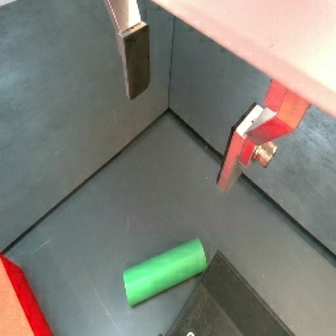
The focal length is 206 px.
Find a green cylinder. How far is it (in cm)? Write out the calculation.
Pixel: (164, 272)
Endpoints: (125, 290), (204, 251)
Size in pixels = sqrt((204 - 125)^2 + (290 - 251)^2) = 88 px
Physical size ≈ 10.0 cm
Depth = focal length * physical size / size in pixels = 206 * 10.0 / 88 = 23.4 cm
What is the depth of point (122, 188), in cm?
33.3
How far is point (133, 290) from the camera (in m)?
0.235
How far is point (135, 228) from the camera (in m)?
0.301
